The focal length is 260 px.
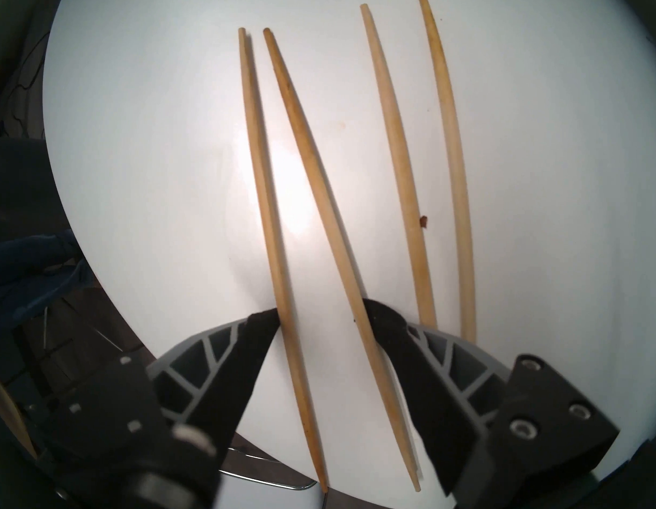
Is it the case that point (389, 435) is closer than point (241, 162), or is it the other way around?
point (241, 162)

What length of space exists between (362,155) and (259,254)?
6.0cm

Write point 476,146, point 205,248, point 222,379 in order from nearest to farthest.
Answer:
point 222,379, point 476,146, point 205,248

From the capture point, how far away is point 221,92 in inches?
4.02

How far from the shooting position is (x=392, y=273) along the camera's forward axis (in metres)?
0.111

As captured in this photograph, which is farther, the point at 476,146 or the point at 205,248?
the point at 205,248

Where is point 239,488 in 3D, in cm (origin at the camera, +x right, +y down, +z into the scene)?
(-21.7, 57.4, 54.7)

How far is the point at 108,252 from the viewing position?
12.3 cm

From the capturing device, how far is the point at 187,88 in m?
0.103

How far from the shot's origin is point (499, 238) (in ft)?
0.338

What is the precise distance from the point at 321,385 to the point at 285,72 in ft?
0.463

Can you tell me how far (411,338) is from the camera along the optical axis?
8.8 centimetres

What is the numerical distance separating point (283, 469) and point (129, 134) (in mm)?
1420

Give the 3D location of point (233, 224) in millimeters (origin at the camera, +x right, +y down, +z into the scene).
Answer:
(-42, -13, 113)

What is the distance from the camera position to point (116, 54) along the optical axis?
0.102 metres

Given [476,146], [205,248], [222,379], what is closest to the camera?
[222,379]

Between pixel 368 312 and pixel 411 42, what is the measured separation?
11.3cm

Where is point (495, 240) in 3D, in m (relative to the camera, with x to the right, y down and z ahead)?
(0.070, -0.006, 0.103)

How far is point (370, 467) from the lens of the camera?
0.134m

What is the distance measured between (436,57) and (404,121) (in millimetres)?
29

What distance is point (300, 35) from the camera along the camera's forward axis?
3.72 inches

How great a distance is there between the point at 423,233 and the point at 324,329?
6.1 centimetres

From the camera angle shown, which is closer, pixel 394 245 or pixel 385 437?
pixel 394 245
